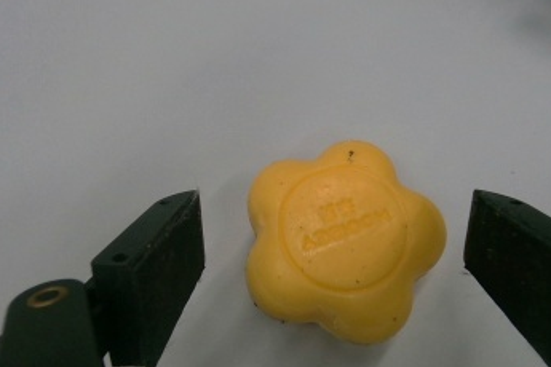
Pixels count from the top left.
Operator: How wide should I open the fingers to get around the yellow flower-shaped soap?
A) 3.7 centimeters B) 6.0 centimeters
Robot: B
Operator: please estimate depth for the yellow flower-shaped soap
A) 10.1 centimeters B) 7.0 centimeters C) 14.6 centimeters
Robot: A
